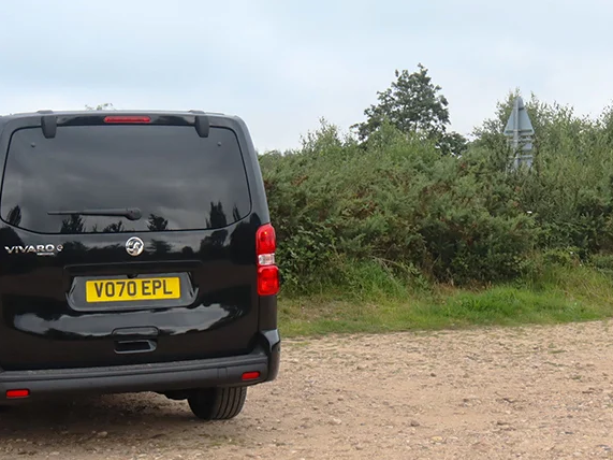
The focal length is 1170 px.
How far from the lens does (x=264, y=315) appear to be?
21.8 feet

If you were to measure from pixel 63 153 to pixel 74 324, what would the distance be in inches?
36.2

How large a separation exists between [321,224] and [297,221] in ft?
1.13

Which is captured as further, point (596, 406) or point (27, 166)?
point (596, 406)

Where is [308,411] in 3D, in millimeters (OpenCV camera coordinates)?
(15, 1206, 7777)

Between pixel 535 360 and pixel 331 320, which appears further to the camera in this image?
pixel 331 320

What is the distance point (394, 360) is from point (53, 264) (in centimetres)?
456

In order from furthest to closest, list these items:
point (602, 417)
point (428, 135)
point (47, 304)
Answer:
point (428, 135), point (602, 417), point (47, 304)

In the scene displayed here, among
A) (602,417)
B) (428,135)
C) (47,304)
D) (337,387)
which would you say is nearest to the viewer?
(47,304)

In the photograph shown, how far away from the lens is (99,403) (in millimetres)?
8048

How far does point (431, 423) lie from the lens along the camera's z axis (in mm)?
7265

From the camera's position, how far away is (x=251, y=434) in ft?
22.9

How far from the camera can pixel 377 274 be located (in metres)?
13.9

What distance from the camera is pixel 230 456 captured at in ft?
20.8

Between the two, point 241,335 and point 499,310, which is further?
point 499,310

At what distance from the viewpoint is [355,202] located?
47.5 ft

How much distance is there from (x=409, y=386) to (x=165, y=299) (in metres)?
2.93

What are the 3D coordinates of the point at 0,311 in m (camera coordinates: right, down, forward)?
(-1.59, 0.42, 6.13)

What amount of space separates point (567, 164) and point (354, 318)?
5.58m

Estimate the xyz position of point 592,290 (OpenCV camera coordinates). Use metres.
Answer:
(3.55, 0.75, 14.38)

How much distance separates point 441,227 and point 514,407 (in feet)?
22.5

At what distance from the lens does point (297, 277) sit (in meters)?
13.5

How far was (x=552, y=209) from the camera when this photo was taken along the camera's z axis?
52.5ft
